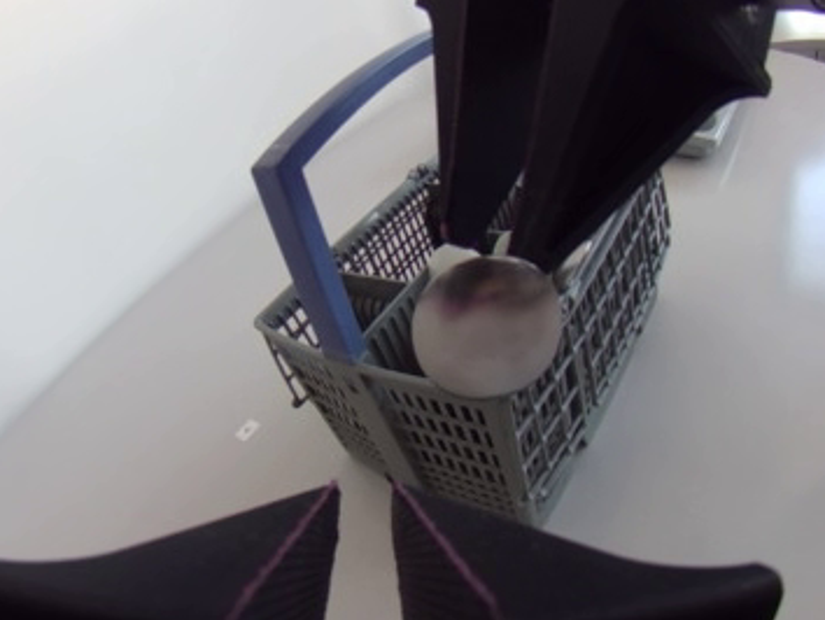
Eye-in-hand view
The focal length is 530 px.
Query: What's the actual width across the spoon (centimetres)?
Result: Approx. 4.0 cm.
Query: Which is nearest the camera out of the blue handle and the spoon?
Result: The spoon.
